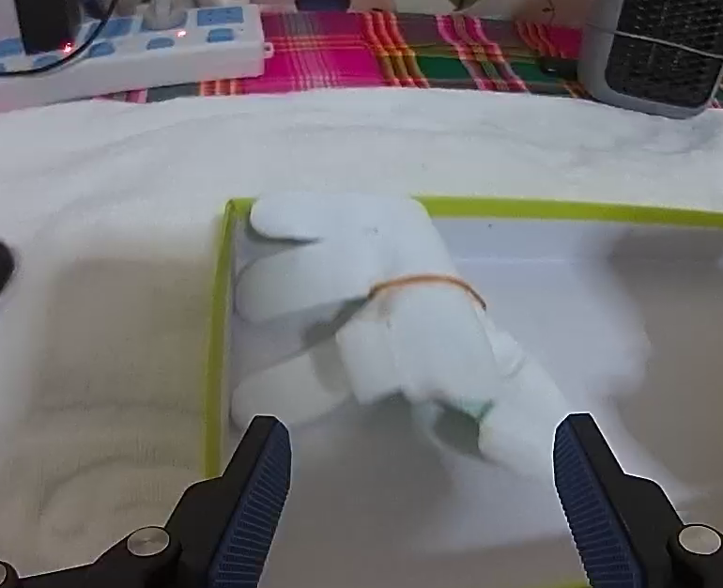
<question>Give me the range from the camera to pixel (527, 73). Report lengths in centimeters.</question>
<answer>Maybe 41.0 cm.</answer>
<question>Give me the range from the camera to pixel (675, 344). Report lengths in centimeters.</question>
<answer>Maybe 22.9 cm.</answer>
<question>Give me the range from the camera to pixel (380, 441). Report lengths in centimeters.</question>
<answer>Maybe 19.1 cm.</answer>
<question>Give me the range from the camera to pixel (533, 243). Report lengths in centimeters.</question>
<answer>Maybe 24.6 cm.</answer>
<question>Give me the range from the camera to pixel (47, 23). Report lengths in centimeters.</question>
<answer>Maybe 31.5 cm.</answer>
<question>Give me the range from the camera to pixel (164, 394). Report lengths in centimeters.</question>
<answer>Maybe 19.9 cm.</answer>
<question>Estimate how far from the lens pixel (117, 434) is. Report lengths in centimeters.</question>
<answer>Its depth is about 18.7 cm.</answer>
